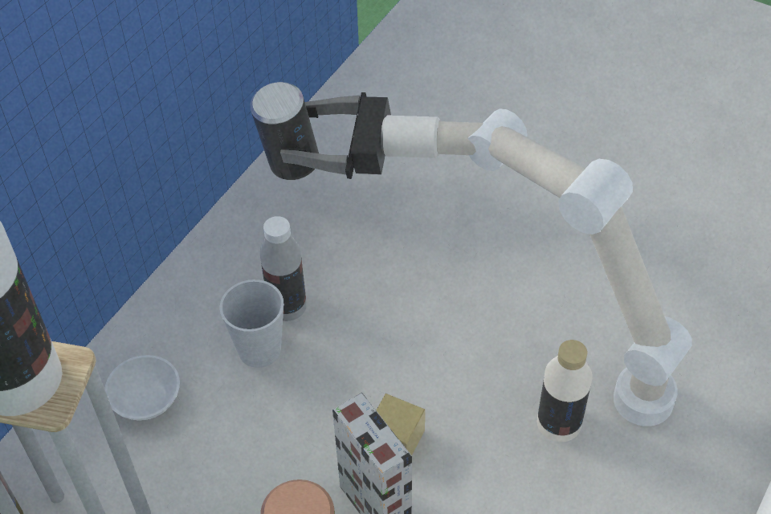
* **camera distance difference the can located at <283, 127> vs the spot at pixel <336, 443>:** 20 cm
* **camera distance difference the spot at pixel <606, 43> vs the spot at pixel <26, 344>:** 80 cm
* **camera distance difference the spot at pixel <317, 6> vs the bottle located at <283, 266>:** 81 cm
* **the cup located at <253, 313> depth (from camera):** 141 cm
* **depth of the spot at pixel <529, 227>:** 154 cm
